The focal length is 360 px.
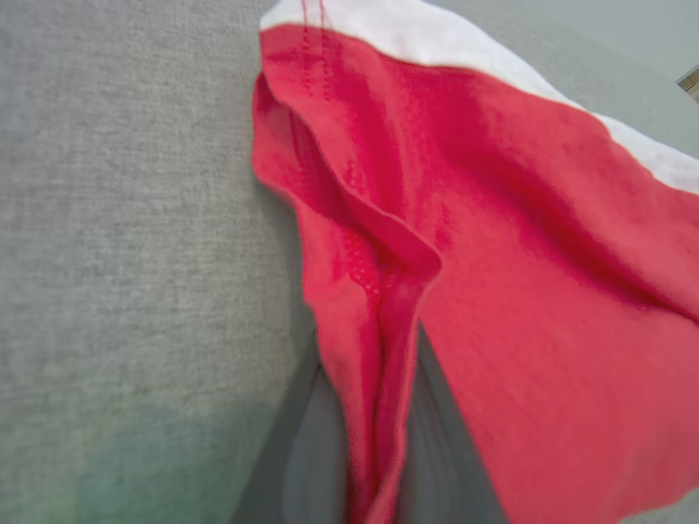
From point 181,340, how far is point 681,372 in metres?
0.158

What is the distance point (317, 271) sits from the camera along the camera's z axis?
8.6 centimetres

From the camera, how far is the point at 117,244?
0.260ft

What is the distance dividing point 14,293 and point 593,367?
5.89 inches

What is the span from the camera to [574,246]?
0.122 meters

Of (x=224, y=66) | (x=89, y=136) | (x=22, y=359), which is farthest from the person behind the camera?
(x=224, y=66)

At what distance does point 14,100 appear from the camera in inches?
3.24

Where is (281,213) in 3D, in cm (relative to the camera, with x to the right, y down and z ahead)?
(-1.9, -1.3, 9.8)

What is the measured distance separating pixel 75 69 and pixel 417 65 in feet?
0.314

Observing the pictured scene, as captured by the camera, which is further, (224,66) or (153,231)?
(224,66)

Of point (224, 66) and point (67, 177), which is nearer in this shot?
point (67, 177)

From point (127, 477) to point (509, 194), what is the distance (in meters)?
0.127

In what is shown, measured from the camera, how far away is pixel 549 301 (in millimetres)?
114

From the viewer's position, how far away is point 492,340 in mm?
102

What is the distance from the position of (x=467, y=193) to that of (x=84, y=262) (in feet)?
0.351

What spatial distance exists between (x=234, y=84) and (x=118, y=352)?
0.276 feet

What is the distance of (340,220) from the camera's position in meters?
0.095

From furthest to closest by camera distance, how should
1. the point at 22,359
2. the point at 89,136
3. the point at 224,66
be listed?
the point at 224,66 → the point at 89,136 → the point at 22,359

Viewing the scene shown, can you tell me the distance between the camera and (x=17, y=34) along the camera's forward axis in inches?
3.51

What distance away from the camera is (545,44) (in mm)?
239

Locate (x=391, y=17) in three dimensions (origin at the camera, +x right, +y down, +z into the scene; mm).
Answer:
(13, -75, 106)

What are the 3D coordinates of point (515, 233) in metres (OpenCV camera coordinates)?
(0.057, -0.010, 0.120)
